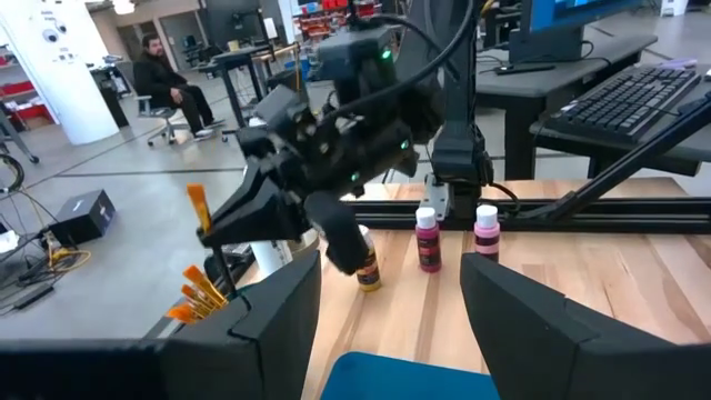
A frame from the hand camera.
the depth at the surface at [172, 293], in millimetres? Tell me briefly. 2001 millimeters or so.
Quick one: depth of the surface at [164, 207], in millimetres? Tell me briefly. Looks like 3012 millimeters.
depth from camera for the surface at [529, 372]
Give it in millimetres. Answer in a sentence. I'd say 72 millimeters.
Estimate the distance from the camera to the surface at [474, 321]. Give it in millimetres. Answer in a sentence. The camera is 96 millimeters from the surface at [474, 321].
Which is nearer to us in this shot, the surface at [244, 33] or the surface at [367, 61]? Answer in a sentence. That would be the surface at [367, 61].
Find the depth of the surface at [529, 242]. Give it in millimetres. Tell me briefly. Approximately 562 millimeters.
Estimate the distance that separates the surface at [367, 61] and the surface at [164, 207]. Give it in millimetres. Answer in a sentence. I'd say 3185 millimeters.
